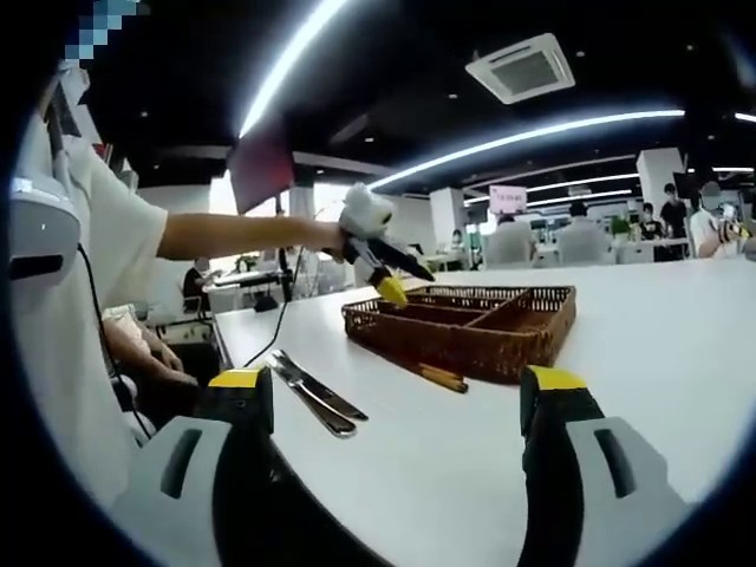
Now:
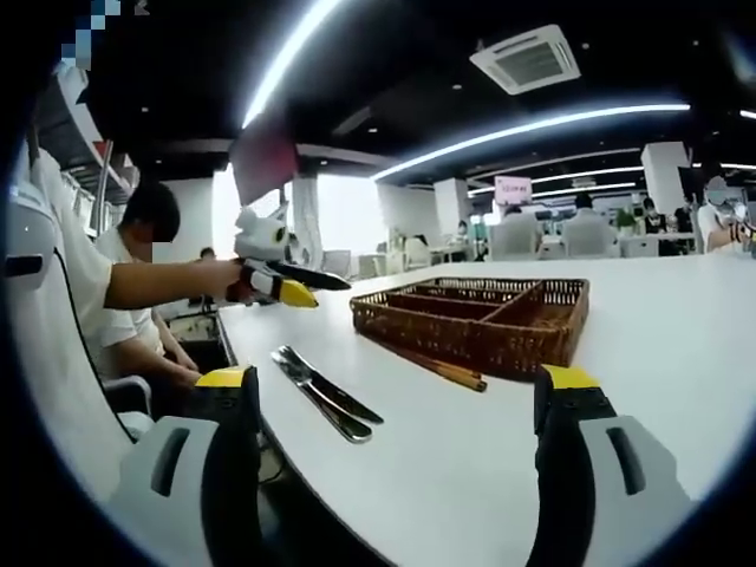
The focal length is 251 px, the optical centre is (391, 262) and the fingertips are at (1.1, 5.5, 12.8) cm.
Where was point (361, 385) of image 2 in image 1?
[349, 386]
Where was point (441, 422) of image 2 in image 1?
[423, 421]
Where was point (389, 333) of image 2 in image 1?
[377, 339]
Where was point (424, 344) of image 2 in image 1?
[411, 348]
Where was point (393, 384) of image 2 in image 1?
[380, 386]
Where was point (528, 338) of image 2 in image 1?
[508, 342]
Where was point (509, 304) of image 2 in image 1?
[494, 310]
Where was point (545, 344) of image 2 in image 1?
[524, 347]
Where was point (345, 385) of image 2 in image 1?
[334, 386]
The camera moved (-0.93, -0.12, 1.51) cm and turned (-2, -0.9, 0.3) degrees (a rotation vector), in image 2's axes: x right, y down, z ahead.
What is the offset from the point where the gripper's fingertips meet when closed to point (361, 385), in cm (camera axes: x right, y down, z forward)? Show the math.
Same point in image 1: (349, 386)
Lens distortion: too large to triangulate
Depth ≈ 23.6 cm
Right of the camera ≈ -3.1 cm
Down from the camera ≈ 12.7 cm
Offset = (right, down, depth) − fingertips = (-3.1, 12.7, 23.6) − (1.1, 5.5, 12.8) = (-4.2, 7.2, 10.8) cm
Is that point where the fingertips would close? no
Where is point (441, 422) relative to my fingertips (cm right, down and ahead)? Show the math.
Same point in image 1: (423, 421)
Lens distortion: too large to triangulate
Depth ≈ 16.5 cm
Right of the camera ≈ 3.9 cm
Down from the camera ≈ 12.5 cm
Offset = (right, down, depth) − fingertips = (3.9, 12.5, 16.5) − (1.1, 5.5, 12.8) = (2.8, 7.0, 3.7) cm
Is that point where the fingertips would close? no
